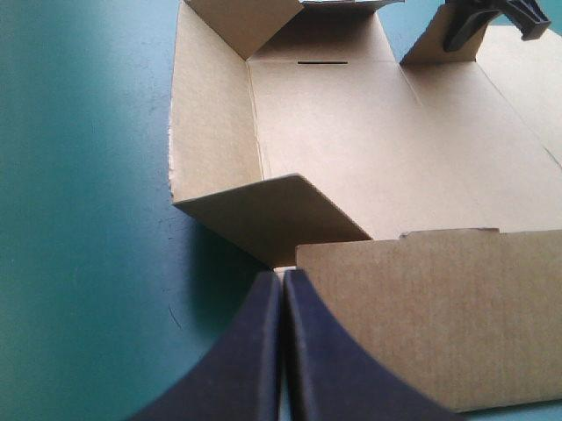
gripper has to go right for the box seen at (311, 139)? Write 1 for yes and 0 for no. 1
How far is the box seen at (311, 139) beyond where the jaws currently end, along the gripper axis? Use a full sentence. Measured along the approach axis, the fingertips are short of the box seen at (311, 139) by 0.305 m.
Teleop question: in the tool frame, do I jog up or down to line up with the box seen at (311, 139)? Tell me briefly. It's down in the gripper's frame.
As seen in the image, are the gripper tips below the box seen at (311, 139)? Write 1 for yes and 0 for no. 1.
